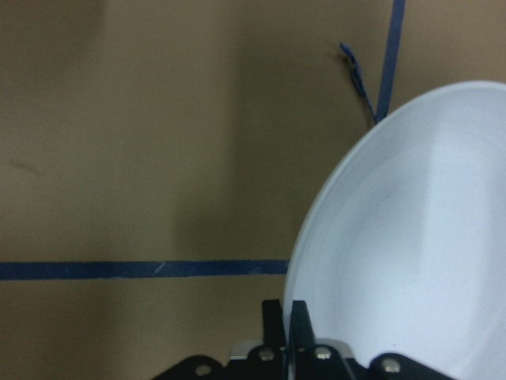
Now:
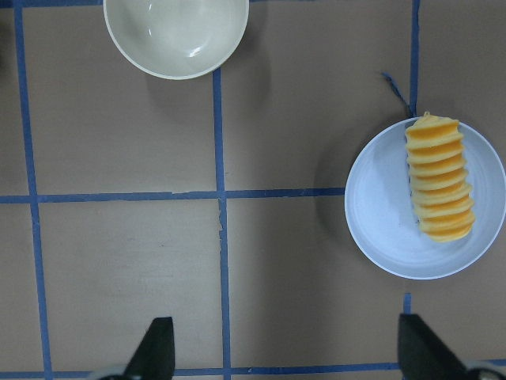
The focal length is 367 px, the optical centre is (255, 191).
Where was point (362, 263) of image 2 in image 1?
out of view
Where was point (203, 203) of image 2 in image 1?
out of view
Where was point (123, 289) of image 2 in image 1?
out of view
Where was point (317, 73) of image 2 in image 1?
out of view
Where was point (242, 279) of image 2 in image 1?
out of view
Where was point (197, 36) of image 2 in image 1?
out of view
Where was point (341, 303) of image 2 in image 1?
out of view
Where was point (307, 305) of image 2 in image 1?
out of view
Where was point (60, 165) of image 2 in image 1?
out of view
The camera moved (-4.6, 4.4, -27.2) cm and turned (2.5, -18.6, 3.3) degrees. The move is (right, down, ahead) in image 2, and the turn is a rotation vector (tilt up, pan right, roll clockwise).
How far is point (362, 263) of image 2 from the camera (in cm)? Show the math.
Match in image 1: out of view, so can't triangulate
Depth ≈ 47.9 cm
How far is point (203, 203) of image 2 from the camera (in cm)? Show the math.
Match in image 1: out of view, so can't triangulate
Depth ≈ 46.8 cm
